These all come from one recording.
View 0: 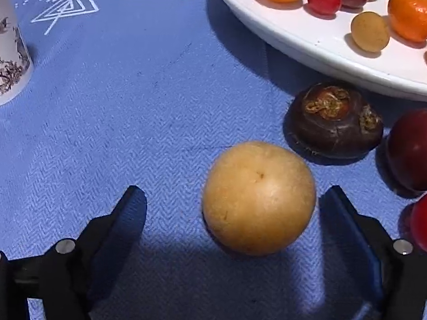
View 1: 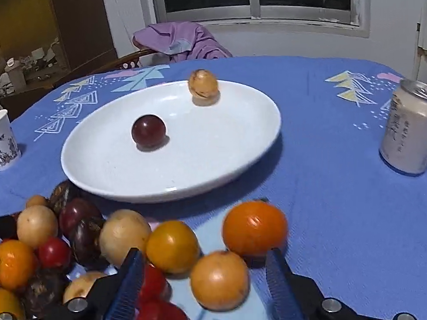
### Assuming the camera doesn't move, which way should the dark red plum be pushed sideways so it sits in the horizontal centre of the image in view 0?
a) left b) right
a) left

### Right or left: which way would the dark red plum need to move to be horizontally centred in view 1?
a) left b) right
b) right

